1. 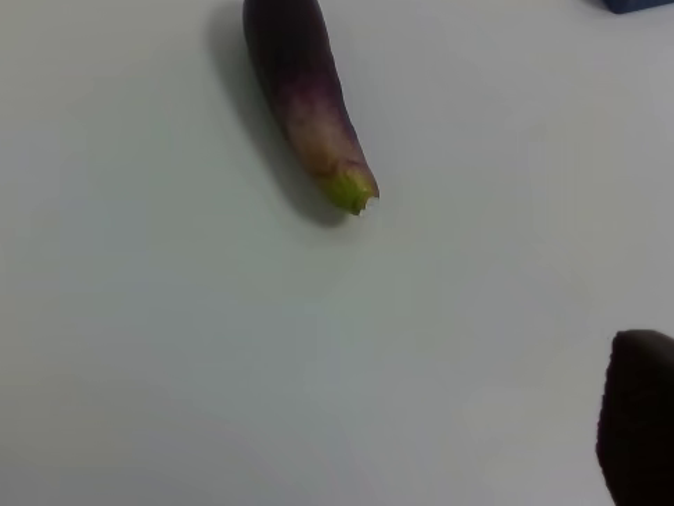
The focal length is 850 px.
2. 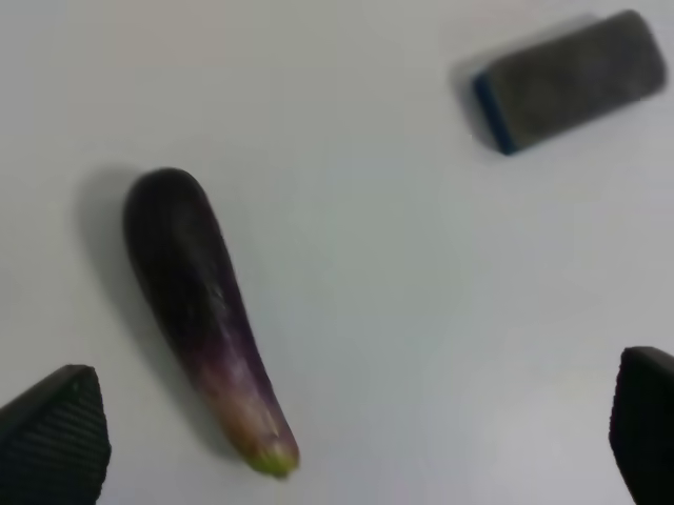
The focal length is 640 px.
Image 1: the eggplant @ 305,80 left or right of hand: right
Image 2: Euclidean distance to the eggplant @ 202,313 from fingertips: 174 mm
